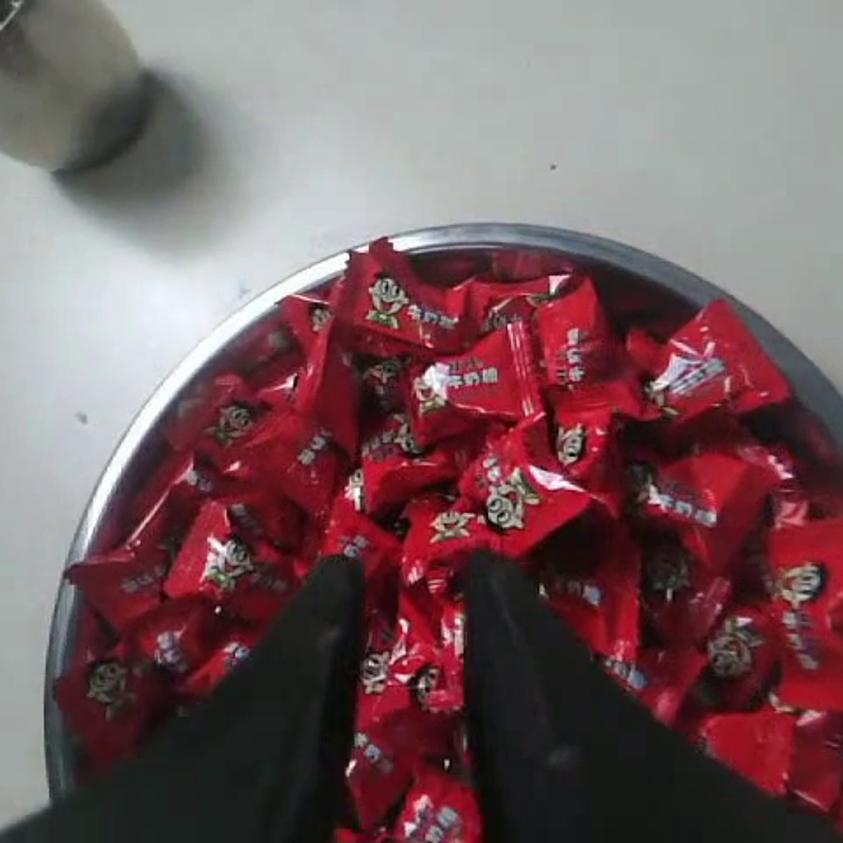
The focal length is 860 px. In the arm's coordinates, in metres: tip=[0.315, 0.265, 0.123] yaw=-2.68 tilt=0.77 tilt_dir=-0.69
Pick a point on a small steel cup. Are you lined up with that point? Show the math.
Small steel cup: pixel (41, 74)
Spot straight below the gripper: (584, 651)
Offset right in the image: about -0.180 m
Offset up in the image: about 0.198 m
Image right, in the arm's axes = (cos(yaw), sin(yaw)) = (cos(-2.68), sin(-2.68)) = (-0.895, -0.445)
Image up, in the arm's axes = (-sin(yaw), cos(yaw)) = (0.445, -0.895)
Move = offset right * image right + offset up * image up = -0.180 * (-0.895, -0.445) + 0.198 * (0.445, -0.895) = (0.249, -0.097) m
Target = tip + move = (0.315, 0.265) + (0.249, -0.097) = (0.564, 0.168) m
Distance to move = sqrt(0.249^2 + (-0.097)^2) = 0.267 m
Lined up (within 0.02 m)? 0.267 >= 0.02, so no
